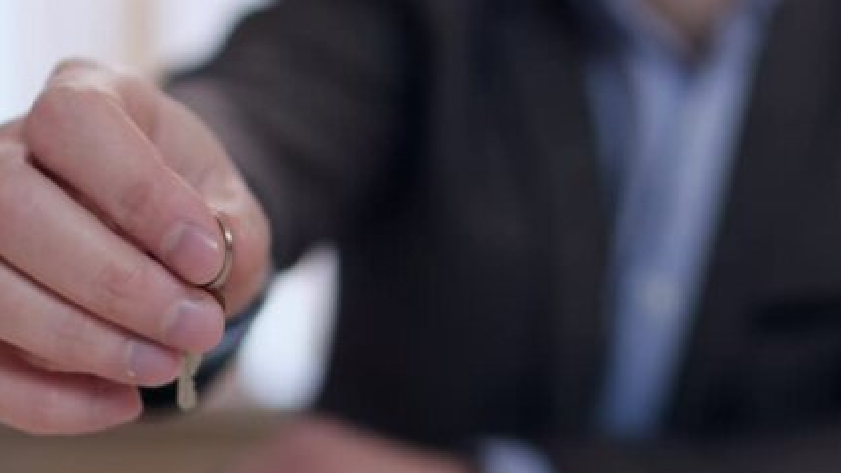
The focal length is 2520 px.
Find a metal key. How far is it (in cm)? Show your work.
Location: (215, 290)
Edge pixels: (182, 408), (229, 227)
Size in the image = sqrt((229 - 182)**2 + (408 - 227)**2) = 187 px
Real size ~ 5.2 cm
Distance = focal length * real size / size in the image = 2520 * 5.2 / 187 = 70.1 cm
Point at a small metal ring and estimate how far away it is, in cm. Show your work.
Location: (227, 255)
Edge pixels: (217, 292), (223, 215)
Size in the image = sqrt((223 - 217)**2 + (292 - 215)**2) = 77 px
Real size ~ 2.1 cm
Distance = focal length * real size / size in the image = 2520 * 2.1 / 77 = 68.7 cm
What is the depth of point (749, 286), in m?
1.395
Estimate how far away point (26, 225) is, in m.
0.695
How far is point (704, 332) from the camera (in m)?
1.403
